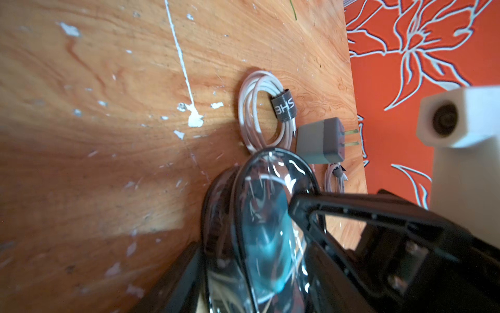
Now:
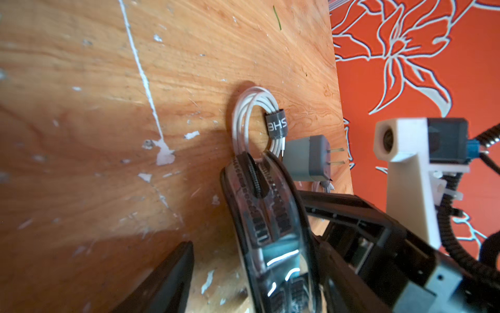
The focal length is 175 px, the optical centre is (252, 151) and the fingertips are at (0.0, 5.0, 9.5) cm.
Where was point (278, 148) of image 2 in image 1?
[289, 130]
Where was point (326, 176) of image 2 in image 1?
[340, 157]
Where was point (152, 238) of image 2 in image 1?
[184, 188]
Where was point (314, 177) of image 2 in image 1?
[328, 157]
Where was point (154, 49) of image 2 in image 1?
[187, 26]
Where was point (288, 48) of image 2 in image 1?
[303, 39]
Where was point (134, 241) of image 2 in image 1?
[170, 187]
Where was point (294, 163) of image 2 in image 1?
[308, 145]
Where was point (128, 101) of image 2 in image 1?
[167, 67]
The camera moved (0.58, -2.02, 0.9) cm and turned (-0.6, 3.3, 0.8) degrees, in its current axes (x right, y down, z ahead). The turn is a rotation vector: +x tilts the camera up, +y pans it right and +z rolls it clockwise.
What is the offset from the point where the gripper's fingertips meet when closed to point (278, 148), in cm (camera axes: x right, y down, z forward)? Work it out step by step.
Same point in image 1: (289, 130)
Lens distortion: small
With the camera's turn undone = (289, 130) rotated by (0.6, -3.3, -0.8) degrees = (278, 128)
Shift in y = 128 − 148 = -20 px
Pixels from centre = 128 − 151 = -23 px
Depth = (focal length × move down − pixels from centre × move ahead) ÷ shift = (175 × (-2.02) − (-23) × 0.9) ÷ (-20) = (-353.5 − (-20.7)) ÷ (-20) = -332.8 ÷ (-20) = 16.6 cm
Right of the camera = (x − centre x) × depth ÷ focal length = (278 − 252) × 16.6 ÷ 175 = 2.5 cm
Down from the camera = (y − centre y) × depth ÷ focal length = (148 − 151) × 16.6 ÷ 175 = -0.3 cm
Offset = (right, down, depth) − fingertips = (2.5, -0.3, 16.6) − (0.0, 5.0, 9.5) = (2.5, -5.3, 7.1) cm
Between the fingers? no
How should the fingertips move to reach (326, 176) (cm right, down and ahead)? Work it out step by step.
Same point in image 1: (340, 157)
Lens distortion: small
With the camera's turn undone = (340, 157) rotated by (0.6, -3.3, -0.8) degrees = (328, 154)
Shift in y = 154 − 176 = -22 px
Pixels from centre = 154 − 151 = 3 px
Depth = (focal length × move down − pixels from centre × move ahead) ÷ shift = (175 × (-2.02) − 3 × 0.9) ÷ (-22) = (-353.5 − 2.7) ÷ (-22) = -356.2 ÷ (-22) = 16.2 cm
Right of the camera ≈ 6.8 cm
Down from the camera ≈ 2.1 cm
Offset = (right, down, depth) − fingertips = (6.8, 2.1, 16.2) − (0.0, 5.0, 9.5) = (6.8, -2.9, 6.7) cm
Between the fingers? no
